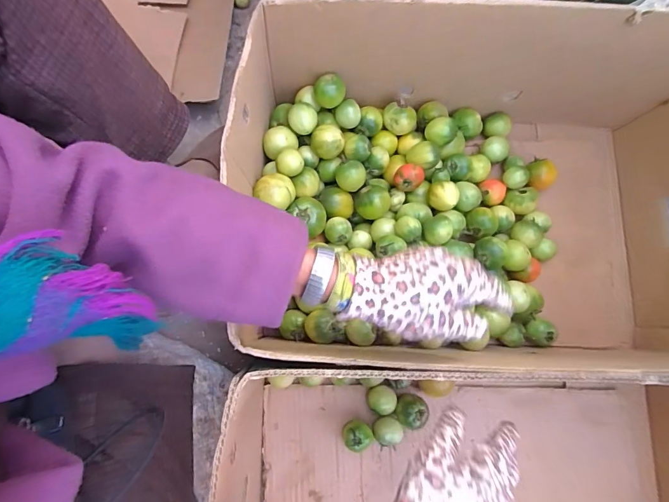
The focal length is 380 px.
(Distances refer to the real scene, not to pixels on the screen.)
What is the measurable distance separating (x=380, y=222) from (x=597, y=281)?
1.035 feet

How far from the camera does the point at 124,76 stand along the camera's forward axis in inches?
13.43

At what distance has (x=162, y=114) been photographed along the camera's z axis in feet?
1.29

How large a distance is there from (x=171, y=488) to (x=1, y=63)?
394 millimetres

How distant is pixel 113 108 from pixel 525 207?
0.51 m

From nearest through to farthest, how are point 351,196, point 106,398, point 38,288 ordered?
point 38,288 < point 106,398 < point 351,196

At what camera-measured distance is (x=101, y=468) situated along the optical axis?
0.35m

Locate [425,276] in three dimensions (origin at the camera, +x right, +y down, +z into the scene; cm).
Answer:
(6.8, 2.0, 29.8)

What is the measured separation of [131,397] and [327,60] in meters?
0.43

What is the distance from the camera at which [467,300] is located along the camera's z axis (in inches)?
12.28

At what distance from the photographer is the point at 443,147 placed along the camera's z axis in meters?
0.54

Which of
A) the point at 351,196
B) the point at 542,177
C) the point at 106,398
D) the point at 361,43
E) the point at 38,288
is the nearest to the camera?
the point at 38,288

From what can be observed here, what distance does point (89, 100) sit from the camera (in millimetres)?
318

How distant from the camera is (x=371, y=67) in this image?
18.40 inches

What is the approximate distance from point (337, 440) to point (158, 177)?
0.39m

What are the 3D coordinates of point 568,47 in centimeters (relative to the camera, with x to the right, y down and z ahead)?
(26.5, -23.2, 45.8)

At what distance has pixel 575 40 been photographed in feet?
1.47

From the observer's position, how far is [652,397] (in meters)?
0.53

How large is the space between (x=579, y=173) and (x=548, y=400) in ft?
1.07

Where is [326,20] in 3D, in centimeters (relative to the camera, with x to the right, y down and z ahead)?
(-1.0, -23.5, 39.0)

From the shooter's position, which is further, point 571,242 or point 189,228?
point 571,242

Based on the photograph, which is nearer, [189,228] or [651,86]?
[189,228]

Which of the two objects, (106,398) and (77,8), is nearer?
(77,8)
